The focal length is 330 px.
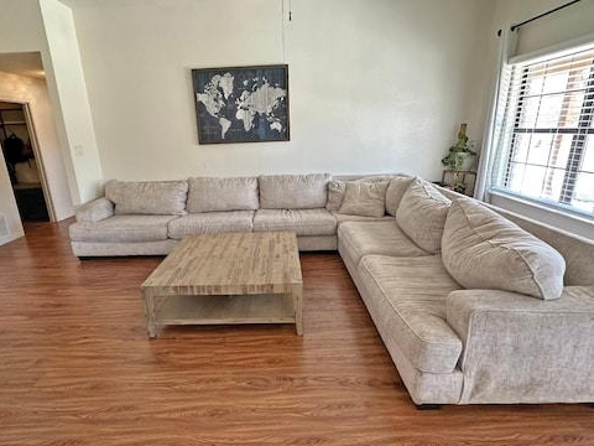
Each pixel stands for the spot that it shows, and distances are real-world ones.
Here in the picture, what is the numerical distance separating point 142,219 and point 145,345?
1736 millimetres

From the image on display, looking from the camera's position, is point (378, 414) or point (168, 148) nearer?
point (378, 414)

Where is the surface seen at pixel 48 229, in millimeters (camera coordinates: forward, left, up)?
(4486, 3601, -97)

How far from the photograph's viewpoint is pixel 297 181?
12.4 feet

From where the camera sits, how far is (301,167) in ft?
13.7

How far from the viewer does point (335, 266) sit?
125 inches

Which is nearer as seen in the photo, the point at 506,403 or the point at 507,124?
the point at 506,403

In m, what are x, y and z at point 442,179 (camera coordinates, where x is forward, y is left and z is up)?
(4.26, -1.80, 0.55)

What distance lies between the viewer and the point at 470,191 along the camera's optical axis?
4203 millimetres

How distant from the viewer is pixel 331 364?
188cm

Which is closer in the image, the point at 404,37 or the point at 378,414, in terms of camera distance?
the point at 378,414

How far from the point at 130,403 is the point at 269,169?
10.0 feet

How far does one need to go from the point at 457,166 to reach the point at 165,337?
3.66 meters

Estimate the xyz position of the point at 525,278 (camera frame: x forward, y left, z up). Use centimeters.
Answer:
(147, -96, -23)

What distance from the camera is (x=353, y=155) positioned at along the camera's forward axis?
4157 millimetres

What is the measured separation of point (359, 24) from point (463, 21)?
44.8 inches

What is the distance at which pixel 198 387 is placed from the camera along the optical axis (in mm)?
1704

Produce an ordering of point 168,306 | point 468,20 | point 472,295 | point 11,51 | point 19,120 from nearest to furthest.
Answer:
point 472,295, point 168,306, point 11,51, point 468,20, point 19,120

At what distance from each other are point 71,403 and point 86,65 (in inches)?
147

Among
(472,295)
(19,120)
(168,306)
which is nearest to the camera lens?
(472,295)

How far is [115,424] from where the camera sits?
4.83ft

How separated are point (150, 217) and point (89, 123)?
151cm

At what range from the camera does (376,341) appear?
2090 mm
